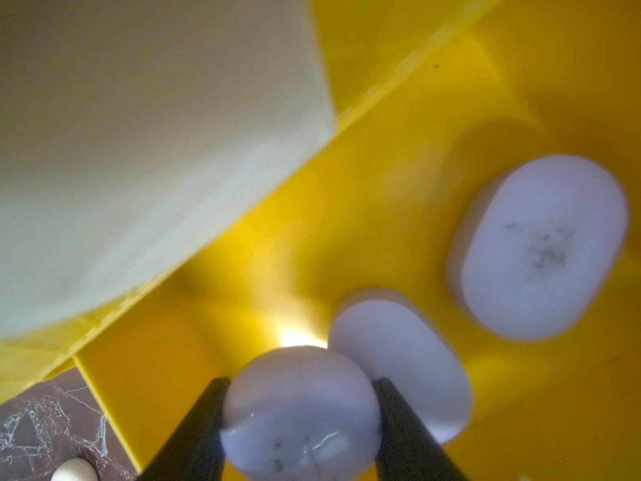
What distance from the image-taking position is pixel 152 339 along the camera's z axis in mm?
112

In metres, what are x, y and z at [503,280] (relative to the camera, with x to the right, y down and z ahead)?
(0.065, 0.013, 0.103)

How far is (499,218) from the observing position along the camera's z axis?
99mm

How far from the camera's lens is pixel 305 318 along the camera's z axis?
130mm

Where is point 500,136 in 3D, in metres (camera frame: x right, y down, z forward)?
(0.070, -0.038, 0.112)

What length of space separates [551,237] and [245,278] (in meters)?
0.121

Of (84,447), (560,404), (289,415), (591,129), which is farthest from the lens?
(84,447)

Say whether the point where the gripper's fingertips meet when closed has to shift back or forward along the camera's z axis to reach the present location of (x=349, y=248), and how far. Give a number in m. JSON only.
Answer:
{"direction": "forward", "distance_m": 0.028}

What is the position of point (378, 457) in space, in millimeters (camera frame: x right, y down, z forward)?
(16, 59, 82)

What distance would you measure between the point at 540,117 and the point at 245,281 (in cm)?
13.6

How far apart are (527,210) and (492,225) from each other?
12 mm

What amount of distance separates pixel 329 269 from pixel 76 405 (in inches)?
13.09

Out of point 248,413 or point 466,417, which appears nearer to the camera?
point 248,413

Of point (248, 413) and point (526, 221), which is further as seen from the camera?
point (526, 221)

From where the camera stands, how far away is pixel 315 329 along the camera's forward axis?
5.16 inches

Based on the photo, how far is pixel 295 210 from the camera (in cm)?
12.4

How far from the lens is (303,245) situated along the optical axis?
0.126m

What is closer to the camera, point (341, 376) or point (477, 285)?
point (341, 376)

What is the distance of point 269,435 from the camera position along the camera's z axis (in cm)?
7.0

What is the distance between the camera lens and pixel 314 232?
12.5 centimetres

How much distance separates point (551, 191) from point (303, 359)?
0.095 m

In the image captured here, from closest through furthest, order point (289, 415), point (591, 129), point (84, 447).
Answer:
point (289, 415)
point (591, 129)
point (84, 447)

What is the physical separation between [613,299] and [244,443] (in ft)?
0.474

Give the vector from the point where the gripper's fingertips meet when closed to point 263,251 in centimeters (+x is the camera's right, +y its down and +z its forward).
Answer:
(-2.0, -4.4, 3.2)

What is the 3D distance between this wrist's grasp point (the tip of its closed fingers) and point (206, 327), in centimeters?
6.5

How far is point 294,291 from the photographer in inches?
5.08

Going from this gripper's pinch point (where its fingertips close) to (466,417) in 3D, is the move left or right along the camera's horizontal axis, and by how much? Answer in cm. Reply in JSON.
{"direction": "right", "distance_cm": 6.1}
